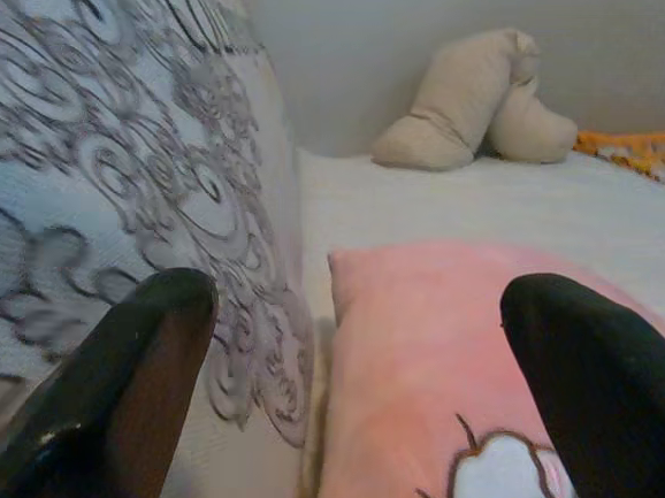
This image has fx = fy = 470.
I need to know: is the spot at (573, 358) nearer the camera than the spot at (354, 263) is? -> yes
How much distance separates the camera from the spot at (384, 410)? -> 22.5 centimetres
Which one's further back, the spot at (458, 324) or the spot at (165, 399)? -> the spot at (458, 324)
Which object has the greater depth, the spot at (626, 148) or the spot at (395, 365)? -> the spot at (626, 148)
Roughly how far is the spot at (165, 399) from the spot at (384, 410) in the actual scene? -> 16.7 centimetres
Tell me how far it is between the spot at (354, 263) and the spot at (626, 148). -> 102.3 centimetres
